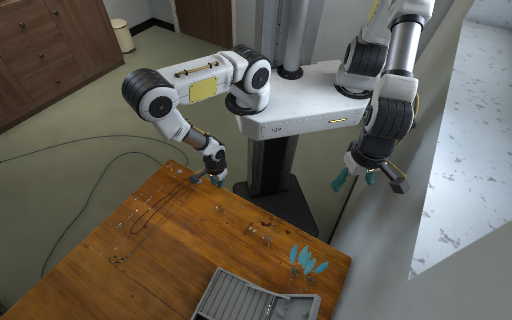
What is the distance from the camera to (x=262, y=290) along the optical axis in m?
0.754

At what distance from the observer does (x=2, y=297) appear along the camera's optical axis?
139.1 centimetres

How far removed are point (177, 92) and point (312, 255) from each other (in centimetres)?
66.4

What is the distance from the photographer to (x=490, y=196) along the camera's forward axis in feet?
1.825

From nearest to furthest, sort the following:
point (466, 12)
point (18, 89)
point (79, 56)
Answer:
point (466, 12), point (18, 89), point (79, 56)

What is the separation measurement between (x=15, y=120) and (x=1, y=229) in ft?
3.293

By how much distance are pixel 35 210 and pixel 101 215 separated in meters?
0.430

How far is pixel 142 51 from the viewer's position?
9.775ft

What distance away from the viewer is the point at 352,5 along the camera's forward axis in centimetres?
210.1

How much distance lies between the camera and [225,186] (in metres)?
1.880

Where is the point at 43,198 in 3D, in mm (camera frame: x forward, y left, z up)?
(1767, 1415, -256)

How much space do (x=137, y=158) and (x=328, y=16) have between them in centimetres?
194.8

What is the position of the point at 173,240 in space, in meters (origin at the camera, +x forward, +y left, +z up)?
(0.897, 0.279, -0.272)

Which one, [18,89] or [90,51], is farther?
[90,51]

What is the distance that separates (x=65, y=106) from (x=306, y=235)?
2.460 meters

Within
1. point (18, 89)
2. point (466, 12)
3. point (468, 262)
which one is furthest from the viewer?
point (18, 89)

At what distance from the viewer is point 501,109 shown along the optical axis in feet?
2.441

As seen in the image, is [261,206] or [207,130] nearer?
[261,206]

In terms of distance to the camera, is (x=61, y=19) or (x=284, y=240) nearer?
(x=284, y=240)

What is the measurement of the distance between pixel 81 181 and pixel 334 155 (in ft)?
6.139

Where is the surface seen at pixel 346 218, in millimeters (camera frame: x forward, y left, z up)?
(1440, -491, -318)

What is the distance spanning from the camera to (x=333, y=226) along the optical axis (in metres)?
1.715

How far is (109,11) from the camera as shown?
2.832 meters
